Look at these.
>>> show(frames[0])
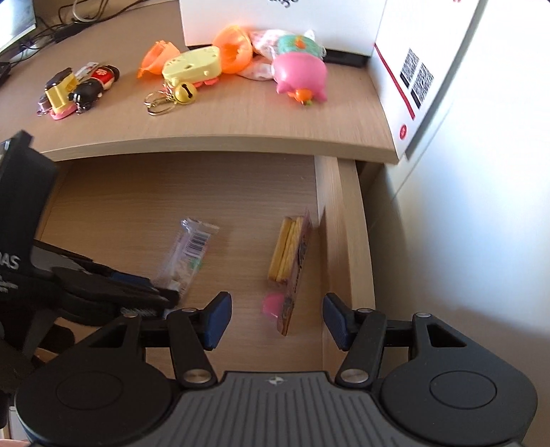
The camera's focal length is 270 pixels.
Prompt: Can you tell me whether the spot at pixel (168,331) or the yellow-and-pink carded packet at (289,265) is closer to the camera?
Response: the spot at pixel (168,331)

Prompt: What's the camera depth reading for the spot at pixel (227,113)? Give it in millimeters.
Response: 197 mm

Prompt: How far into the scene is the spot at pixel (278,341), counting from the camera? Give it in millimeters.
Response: 231 mm

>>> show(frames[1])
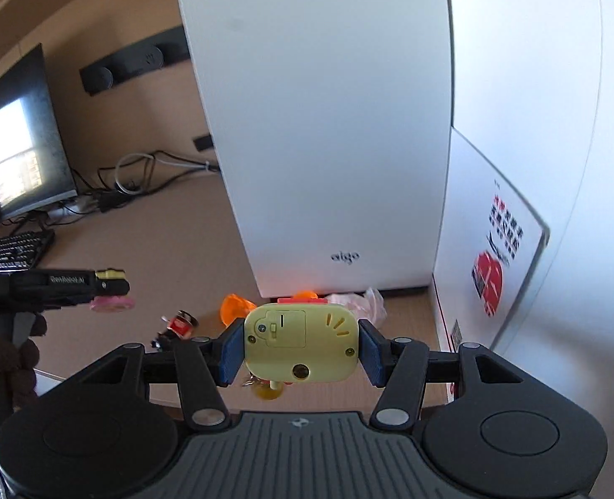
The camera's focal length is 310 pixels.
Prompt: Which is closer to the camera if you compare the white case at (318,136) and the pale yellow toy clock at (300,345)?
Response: the pale yellow toy clock

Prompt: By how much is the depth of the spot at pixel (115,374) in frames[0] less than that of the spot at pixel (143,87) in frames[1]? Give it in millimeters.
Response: 551 mm

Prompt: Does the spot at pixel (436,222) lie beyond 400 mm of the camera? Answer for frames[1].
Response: no

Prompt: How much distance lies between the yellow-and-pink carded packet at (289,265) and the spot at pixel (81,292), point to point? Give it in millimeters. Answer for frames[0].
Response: 184 mm

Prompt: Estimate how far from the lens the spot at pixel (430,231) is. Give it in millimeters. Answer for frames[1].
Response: 323 mm

